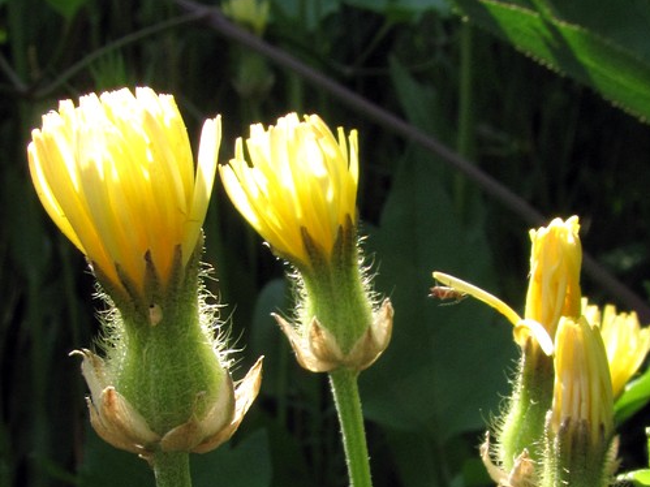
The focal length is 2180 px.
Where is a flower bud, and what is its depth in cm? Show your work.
Position in the image: (142, 267)
Endpoints: (103, 93), (184, 449)
Apparent span = √((184 - 103)² + (449 - 93)²) = 365 px
Real span ≈ 2.4 cm
Depth = focal length × real span / apparent span = 2180 × 2.4 / 365 = 14.3 cm
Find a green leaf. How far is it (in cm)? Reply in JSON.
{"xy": [620, 77], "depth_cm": 22.0}
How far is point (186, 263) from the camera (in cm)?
14.6
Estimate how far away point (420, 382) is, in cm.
23.5
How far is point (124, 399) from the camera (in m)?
0.143
